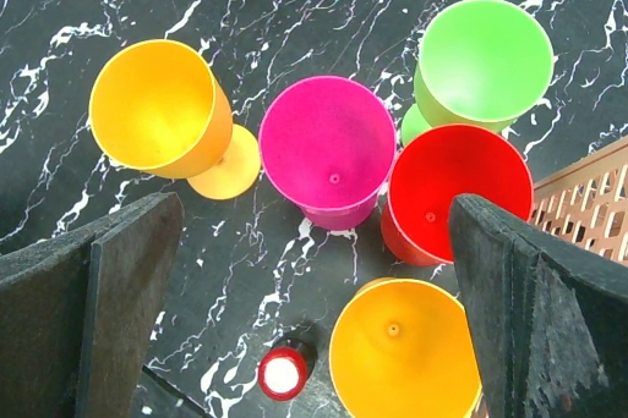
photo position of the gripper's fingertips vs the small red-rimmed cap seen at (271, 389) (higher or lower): higher
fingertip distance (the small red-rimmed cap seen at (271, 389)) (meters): 0.243
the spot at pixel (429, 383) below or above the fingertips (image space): below
